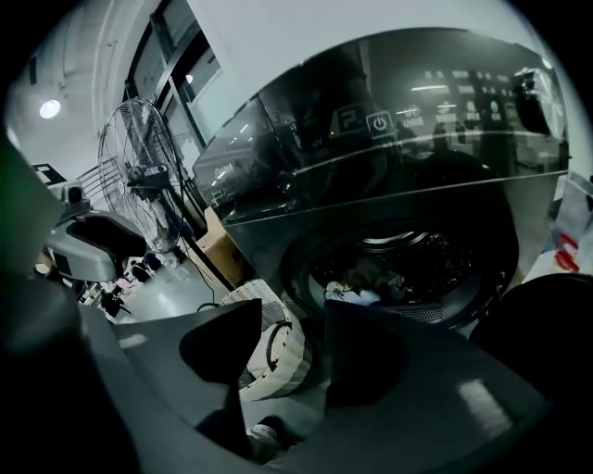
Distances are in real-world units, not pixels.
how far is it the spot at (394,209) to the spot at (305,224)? 3.9 in
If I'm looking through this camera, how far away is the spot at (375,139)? 3.5 in
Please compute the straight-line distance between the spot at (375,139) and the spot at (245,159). 5.4 in
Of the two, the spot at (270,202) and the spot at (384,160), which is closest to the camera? the spot at (384,160)
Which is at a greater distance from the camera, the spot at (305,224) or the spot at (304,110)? the spot at (305,224)
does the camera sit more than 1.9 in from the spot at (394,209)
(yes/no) yes
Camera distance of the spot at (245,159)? 5.9 in
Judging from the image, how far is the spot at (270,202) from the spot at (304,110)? 4.3 in
